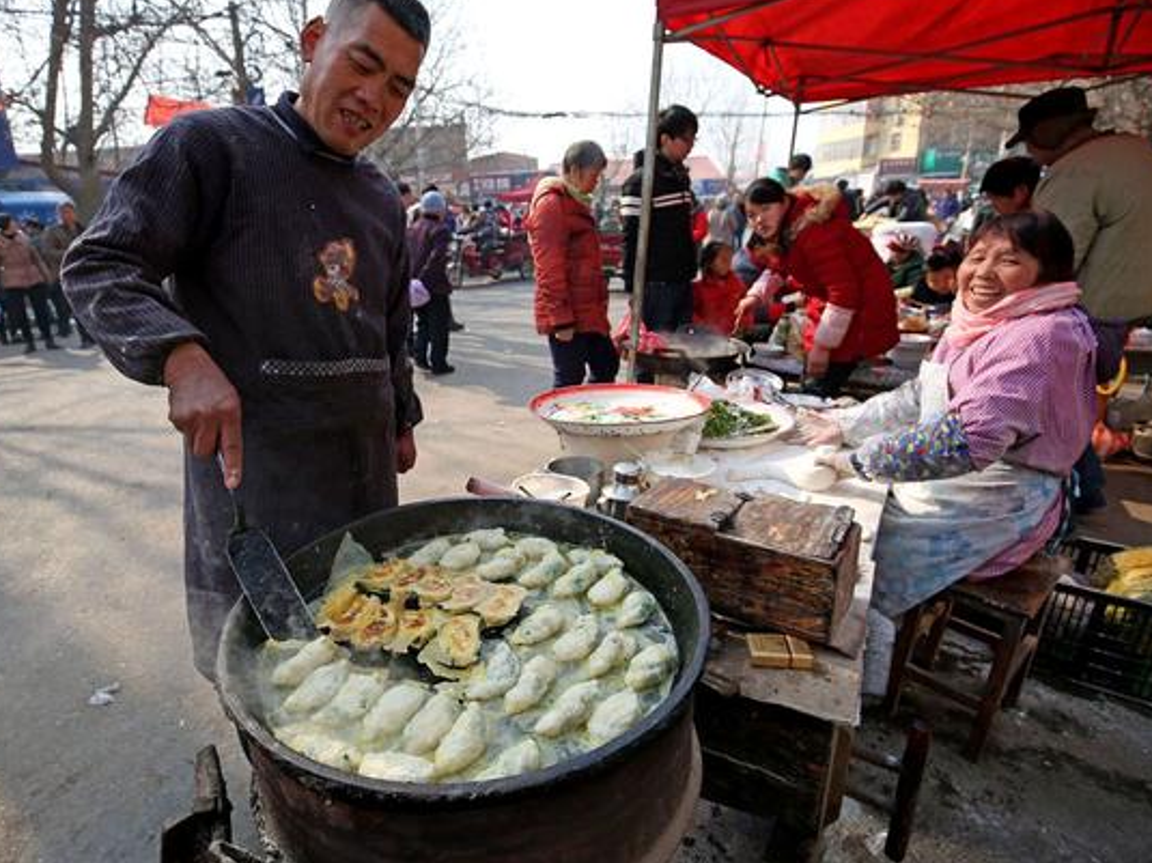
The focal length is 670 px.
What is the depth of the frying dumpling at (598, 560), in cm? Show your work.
Edge pixels: (570, 550), (621, 567)
Real span ~ 15.0 cm
Span in the image = sqrt((621 - 570)**2 + (567 - 550)**2) = 54 px
Depth = focal length * real span / span in the image = 670 * 15.0 / 54 = 186.1 cm
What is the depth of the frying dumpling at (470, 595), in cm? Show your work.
Edge pixels: (441, 605), (492, 584)
Real span ~ 14.2 cm
Span in the image = sqrt((492 - 441)**2 + (605 - 584)**2) = 55 px
Depth = focal length * real span / span in the image = 670 * 14.2 / 55 = 173.0 cm
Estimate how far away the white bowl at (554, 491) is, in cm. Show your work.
Edge pixels: (512, 480), (590, 494)
Real span ~ 29.5 cm
Span in the image = sqrt((590 - 512)**2 + (494 - 480)**2) = 79 px
Depth = focal length * real span / span in the image = 670 * 29.5 / 79 = 250.2 cm
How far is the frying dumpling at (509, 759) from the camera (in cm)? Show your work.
Edge pixels: (477, 777), (541, 750)
Real span ~ 12.9 cm
Span in the image = sqrt((541 - 477)**2 + (777 - 750)**2) = 69 px
Depth = focal length * real span / span in the image = 670 * 12.9 / 69 = 125.3 cm
